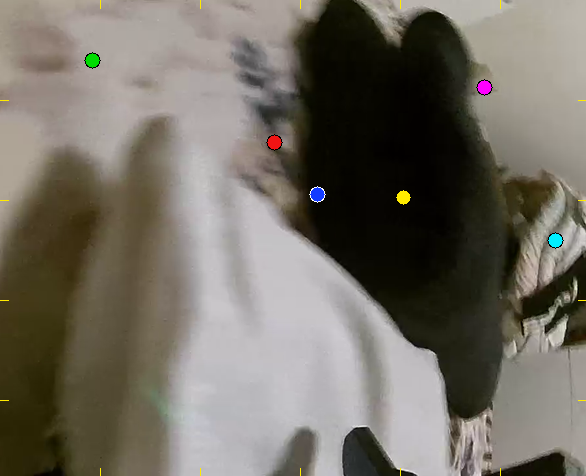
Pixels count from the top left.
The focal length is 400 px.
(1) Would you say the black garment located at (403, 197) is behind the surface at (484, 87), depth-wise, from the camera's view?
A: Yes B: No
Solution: B
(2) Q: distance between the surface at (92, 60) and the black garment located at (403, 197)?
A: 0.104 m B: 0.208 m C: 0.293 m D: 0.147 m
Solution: D
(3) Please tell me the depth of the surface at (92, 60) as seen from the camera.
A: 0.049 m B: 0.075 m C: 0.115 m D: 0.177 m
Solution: C
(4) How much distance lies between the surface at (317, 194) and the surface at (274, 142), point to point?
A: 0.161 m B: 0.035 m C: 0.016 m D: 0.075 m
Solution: B
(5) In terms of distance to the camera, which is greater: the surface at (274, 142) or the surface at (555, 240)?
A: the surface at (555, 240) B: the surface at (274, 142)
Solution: A
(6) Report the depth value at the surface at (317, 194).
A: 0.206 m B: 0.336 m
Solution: A
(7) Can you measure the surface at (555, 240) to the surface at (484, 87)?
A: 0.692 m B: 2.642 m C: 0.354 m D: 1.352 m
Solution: A
